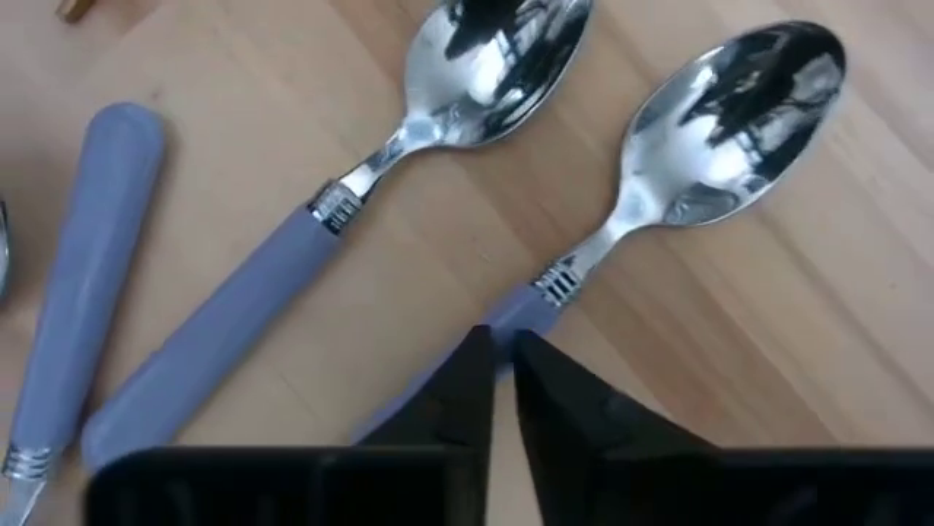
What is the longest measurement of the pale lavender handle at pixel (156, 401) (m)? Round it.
0.08
